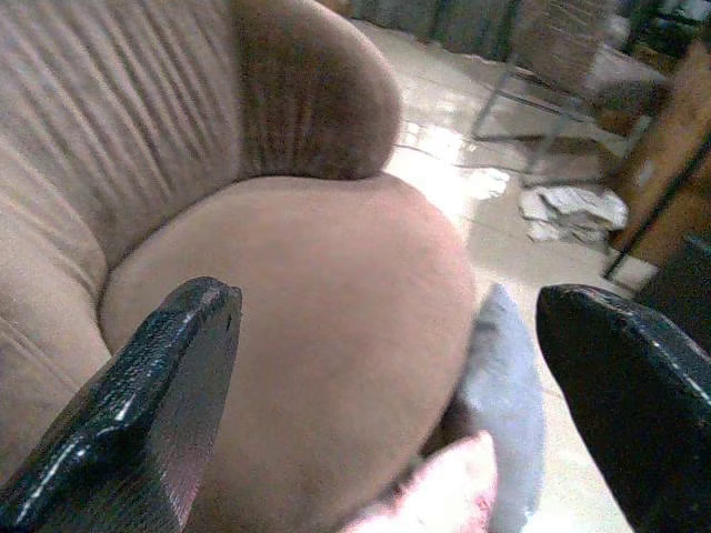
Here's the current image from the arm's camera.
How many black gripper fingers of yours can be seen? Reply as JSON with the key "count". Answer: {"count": 2}
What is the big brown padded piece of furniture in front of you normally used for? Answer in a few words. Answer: Sitting on
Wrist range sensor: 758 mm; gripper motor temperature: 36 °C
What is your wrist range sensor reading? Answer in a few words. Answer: 758 mm
Does the pink pillow seen at (x=439, y=493) sit beyond the 92 cm mark from the camera? Answer: No.
Checking: how far is the pale blue-grey pillow seen at (x=506, y=389) from my camera right now (cm)? Answer: 49 cm.
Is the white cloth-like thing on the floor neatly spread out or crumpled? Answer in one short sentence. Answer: It is lying crumpled on the floor.
